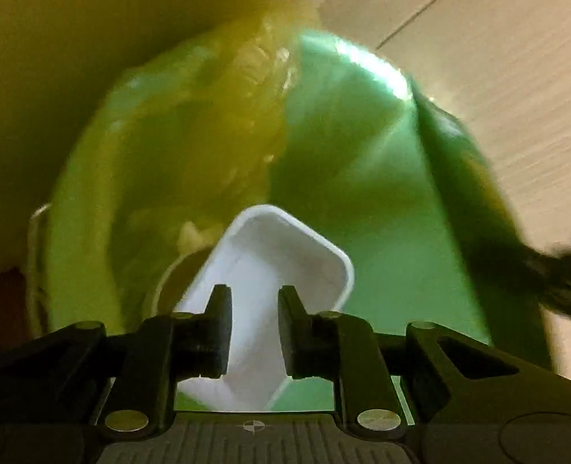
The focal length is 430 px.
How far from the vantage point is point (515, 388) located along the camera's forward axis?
6.6 cm

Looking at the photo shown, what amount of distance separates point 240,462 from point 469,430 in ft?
0.11

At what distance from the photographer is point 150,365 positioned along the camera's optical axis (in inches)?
3.11

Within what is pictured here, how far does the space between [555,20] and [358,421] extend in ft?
1.00

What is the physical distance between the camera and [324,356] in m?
0.10

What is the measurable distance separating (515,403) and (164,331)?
74mm

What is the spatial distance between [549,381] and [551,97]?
28.0cm

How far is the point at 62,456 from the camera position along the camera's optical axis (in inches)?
1.91

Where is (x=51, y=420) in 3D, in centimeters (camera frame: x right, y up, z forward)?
(-3.6, -3.1, 5.6)

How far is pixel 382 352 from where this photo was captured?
0.320 feet

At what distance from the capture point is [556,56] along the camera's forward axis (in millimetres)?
246

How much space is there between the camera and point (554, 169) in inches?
11.64

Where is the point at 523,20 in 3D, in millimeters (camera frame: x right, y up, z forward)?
(179, 149, 250)

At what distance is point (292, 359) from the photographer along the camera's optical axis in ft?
0.35

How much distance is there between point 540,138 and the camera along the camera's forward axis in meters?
0.29

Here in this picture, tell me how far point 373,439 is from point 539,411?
2.9 cm

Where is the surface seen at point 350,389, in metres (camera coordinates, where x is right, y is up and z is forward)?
(0.012, -0.029, 0.075)

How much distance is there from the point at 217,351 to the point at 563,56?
301 millimetres
